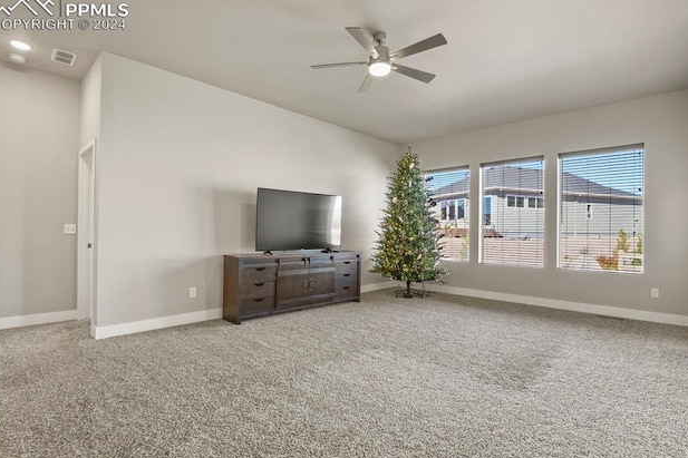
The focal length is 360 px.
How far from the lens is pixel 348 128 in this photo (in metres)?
6.28

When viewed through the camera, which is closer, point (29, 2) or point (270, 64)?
point (29, 2)

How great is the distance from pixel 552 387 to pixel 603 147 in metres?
3.91

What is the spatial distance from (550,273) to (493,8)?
13.1ft

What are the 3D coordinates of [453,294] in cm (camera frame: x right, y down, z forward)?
(193, 116, 632)

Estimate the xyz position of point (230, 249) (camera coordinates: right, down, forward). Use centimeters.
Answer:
(-148, 26, 466)

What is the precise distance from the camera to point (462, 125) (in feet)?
19.6

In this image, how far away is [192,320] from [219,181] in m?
1.74

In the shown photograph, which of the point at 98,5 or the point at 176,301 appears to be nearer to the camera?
the point at 98,5

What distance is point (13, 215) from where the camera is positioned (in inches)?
153

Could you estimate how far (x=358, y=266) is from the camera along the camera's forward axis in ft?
18.3

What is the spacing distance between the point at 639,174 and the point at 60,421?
643 centimetres

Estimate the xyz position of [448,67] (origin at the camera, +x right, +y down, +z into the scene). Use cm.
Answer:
(113, -175, 386)

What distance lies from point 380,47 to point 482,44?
39.9 inches

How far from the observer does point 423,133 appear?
647 centimetres

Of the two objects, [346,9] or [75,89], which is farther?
[75,89]

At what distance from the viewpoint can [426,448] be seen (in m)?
1.83

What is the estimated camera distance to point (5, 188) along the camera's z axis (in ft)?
12.6

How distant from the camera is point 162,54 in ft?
12.1

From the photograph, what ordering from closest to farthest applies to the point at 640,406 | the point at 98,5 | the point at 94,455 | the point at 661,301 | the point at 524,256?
the point at 94,455, the point at 640,406, the point at 98,5, the point at 661,301, the point at 524,256

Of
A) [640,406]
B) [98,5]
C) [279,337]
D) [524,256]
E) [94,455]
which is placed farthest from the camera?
[524,256]

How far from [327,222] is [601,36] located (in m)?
3.75

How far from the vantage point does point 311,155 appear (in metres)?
5.69
